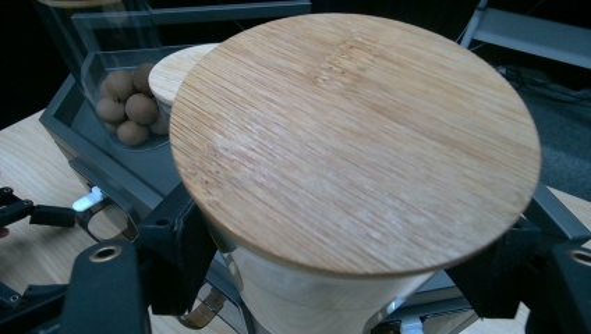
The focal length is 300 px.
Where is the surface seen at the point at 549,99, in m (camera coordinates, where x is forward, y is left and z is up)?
(1.607, -1.363, 0.360)

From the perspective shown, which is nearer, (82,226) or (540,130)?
(82,226)

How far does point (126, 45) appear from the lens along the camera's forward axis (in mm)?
194

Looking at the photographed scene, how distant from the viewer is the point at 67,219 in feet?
1.088

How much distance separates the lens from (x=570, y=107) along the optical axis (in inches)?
61.27

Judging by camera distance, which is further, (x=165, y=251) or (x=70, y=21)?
(x=70, y=21)

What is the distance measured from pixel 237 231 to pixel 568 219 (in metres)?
0.161

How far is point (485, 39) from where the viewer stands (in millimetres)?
1482

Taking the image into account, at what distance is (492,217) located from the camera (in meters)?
0.051

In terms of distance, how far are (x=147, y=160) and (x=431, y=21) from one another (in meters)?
1.964

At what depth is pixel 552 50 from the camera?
1396 millimetres

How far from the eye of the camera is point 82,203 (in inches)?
8.93

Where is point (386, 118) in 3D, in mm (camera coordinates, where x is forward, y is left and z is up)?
(63, -19, 10)

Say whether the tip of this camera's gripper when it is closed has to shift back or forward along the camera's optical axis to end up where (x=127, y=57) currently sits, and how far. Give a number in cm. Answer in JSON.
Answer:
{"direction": "forward", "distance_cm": 8.7}

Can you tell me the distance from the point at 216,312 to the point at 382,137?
8.85 inches

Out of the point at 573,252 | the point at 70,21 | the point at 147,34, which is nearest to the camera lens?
the point at 573,252

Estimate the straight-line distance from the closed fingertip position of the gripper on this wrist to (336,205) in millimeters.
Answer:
61

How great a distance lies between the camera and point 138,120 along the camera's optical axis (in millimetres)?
231

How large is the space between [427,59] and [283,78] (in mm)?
36

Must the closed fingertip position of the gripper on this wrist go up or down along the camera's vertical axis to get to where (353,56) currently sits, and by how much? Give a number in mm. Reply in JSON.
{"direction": "up", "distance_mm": 34}

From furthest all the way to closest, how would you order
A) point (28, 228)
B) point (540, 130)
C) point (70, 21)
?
point (540, 130)
point (28, 228)
point (70, 21)

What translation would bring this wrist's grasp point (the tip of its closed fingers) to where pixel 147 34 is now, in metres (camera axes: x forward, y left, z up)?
(0.088, 0.107, 0.095)

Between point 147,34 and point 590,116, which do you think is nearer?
point 147,34

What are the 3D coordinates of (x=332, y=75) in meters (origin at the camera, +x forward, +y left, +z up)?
(0.071, -0.009, 0.021)

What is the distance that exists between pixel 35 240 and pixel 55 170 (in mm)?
109

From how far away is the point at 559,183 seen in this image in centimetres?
121.7

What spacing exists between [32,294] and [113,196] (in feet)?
0.353
